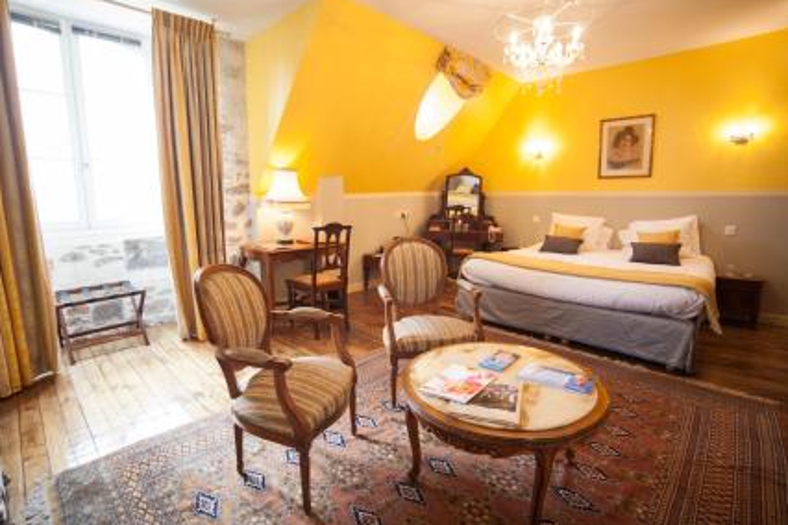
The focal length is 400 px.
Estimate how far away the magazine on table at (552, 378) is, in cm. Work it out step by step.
Endpoints: (520, 371), (594, 386)
Real span ≈ 32.1 cm
Span in pixels = √((594 − 520)² + (386 − 371)²) = 76 px
Depth = focal length × real span ÷ span in pixels = 400 × 32.1 ÷ 76 = 168.9 cm
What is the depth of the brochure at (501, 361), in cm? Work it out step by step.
Endpoints: (484, 369), (516, 353)
Real span ≈ 16.8 cm
Span in pixels = √((516 − 484)² + (369 − 353)²) = 36 px
Depth = focal length × real span ÷ span in pixels = 400 × 16.8 ÷ 36 = 186.7 cm
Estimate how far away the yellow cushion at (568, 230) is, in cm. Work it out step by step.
Endpoints: (551, 228), (585, 233)
Real span ≈ 37.7 cm
Span in pixels = √((585 − 551)² + (233 − 228)²) = 34 px
Depth = focal length × real span ÷ span in pixels = 400 × 37.7 ÷ 34 = 443.5 cm
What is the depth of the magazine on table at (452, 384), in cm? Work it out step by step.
Endpoints: (419, 390), (494, 377)
Real span ≈ 32.0 cm
Span in pixels = √((494 − 419)² + (390 − 377)²) = 76 px
Depth = focal length × real span ÷ span in pixels = 400 × 32.0 ÷ 76 = 168.4 cm
